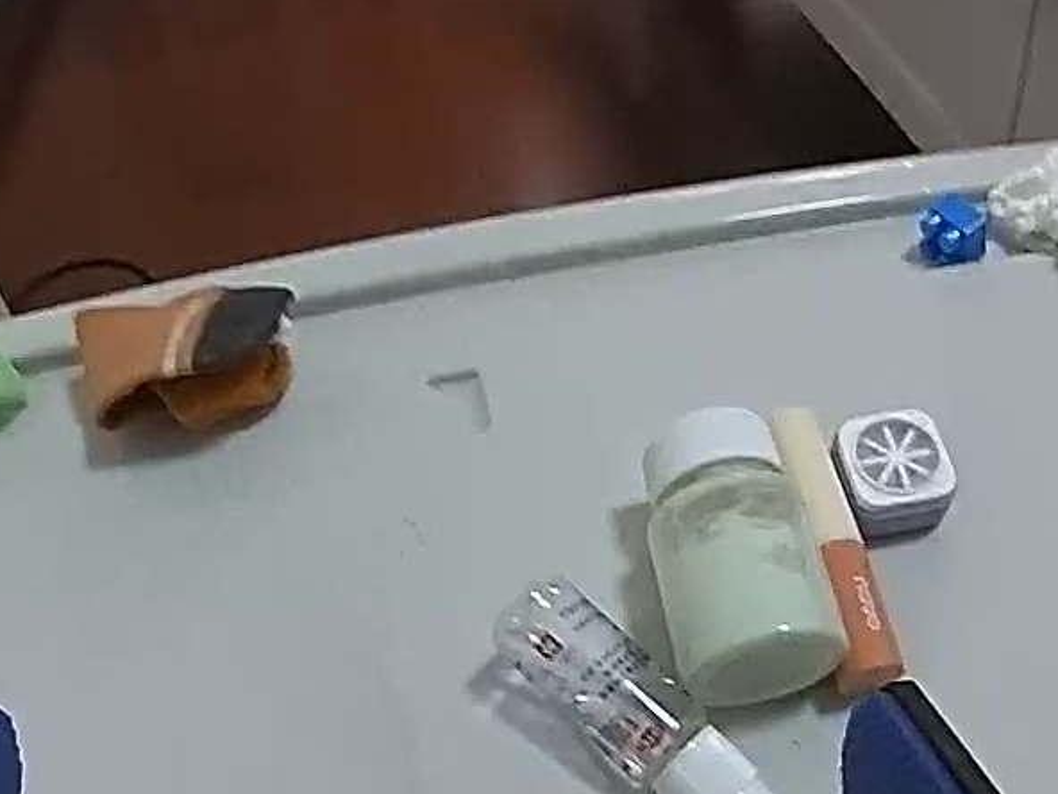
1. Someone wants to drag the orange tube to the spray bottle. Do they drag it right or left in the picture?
Left.
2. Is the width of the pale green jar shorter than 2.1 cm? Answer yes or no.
No.
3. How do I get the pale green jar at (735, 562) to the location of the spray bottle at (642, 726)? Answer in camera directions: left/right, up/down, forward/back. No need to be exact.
2 cm to the left, 4 cm down, 1 cm back.
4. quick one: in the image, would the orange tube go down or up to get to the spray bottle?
Down.
